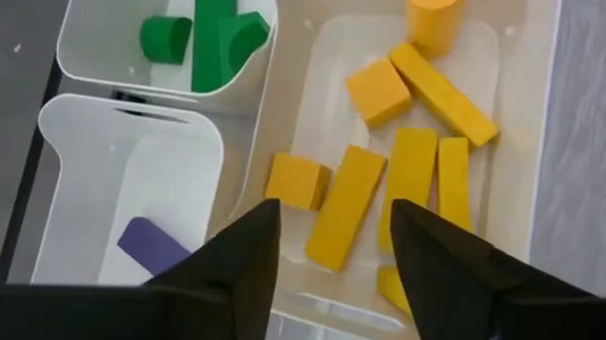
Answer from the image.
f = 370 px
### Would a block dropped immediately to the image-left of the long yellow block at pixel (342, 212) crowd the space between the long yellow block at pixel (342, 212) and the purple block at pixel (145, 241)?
Yes

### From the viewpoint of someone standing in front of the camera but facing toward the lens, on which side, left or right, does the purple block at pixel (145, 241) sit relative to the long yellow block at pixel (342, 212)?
Right

